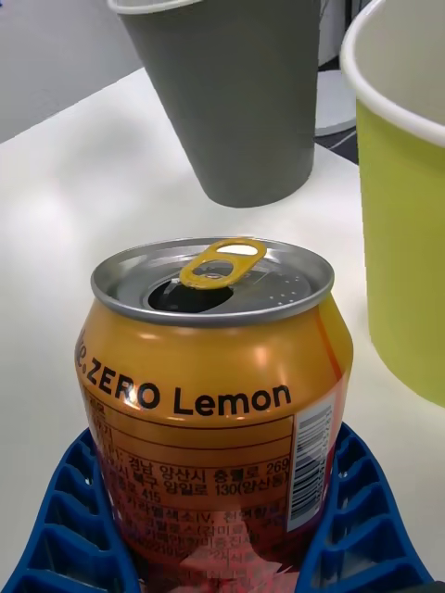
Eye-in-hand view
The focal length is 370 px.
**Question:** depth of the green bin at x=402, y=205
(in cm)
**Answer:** 16.0 cm.

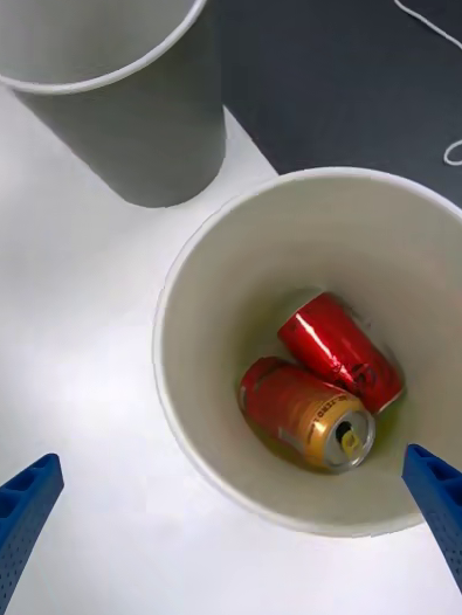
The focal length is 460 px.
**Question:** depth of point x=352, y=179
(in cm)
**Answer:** 27.1 cm.

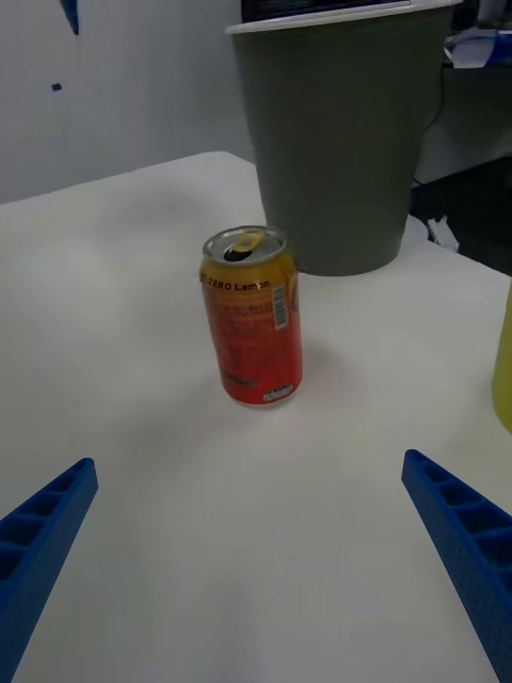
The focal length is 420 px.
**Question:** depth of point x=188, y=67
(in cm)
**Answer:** 159.0 cm.

